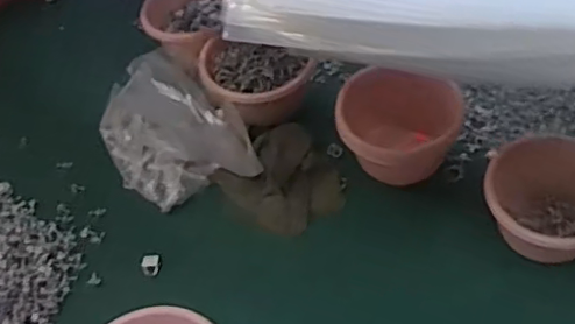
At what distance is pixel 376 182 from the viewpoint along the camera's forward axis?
2.799ft

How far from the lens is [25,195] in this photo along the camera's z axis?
2.911 ft

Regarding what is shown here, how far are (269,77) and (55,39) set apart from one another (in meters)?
0.370

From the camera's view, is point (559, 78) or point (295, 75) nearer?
point (559, 78)

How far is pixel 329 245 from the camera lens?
0.831m

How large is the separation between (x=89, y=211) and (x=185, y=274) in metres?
0.150

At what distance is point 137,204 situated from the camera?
0.862 metres

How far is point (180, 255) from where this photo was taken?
81.6cm

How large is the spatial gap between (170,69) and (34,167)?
0.236 metres

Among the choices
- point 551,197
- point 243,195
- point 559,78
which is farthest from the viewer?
point 243,195

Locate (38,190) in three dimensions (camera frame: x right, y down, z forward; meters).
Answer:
(-0.300, 0.036, 0.894)

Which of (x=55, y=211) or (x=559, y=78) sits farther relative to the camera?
(x=55, y=211)

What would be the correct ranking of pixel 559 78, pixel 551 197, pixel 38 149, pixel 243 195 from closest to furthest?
pixel 559 78 → pixel 551 197 → pixel 243 195 → pixel 38 149

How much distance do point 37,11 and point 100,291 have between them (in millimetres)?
490

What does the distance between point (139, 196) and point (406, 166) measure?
326 mm

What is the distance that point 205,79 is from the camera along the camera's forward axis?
2.921 feet

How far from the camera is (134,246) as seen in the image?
82.7cm

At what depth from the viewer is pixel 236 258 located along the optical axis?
0.808 metres

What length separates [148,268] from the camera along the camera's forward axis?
80.7 centimetres

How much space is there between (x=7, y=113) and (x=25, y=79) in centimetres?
6.6

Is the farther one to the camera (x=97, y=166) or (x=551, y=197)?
(x=97, y=166)

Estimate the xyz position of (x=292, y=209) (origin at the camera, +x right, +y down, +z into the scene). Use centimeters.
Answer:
(0.7, 5.6, 82.8)

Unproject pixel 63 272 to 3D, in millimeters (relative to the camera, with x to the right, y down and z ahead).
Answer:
(-247, 124, 809)
